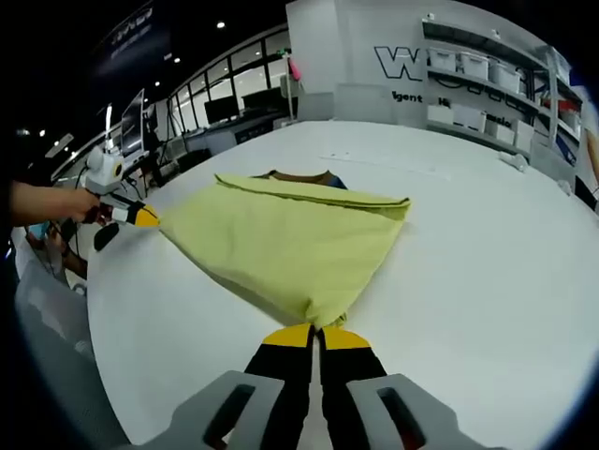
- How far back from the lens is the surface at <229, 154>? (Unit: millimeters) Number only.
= 620
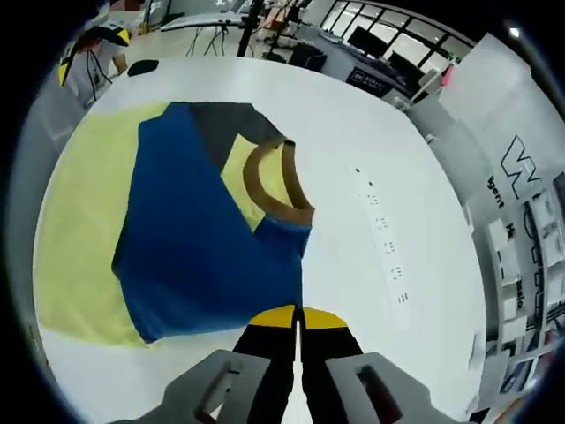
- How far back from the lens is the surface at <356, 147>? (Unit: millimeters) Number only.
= 346
